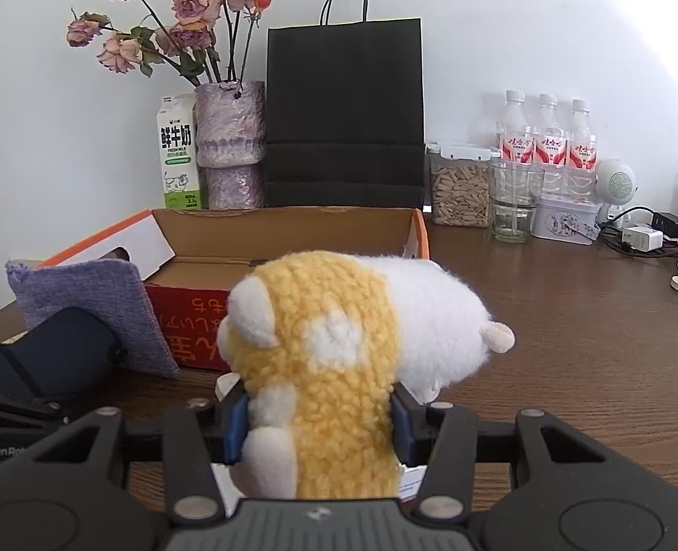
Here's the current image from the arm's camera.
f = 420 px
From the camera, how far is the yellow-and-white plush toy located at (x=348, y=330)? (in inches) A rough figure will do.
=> 5
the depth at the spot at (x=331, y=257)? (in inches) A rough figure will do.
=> 5
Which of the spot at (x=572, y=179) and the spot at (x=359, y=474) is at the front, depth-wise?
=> spot at (x=359, y=474)
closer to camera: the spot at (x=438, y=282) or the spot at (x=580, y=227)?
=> spot at (x=438, y=282)
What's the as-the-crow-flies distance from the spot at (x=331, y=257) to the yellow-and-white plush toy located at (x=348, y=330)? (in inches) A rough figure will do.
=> 1
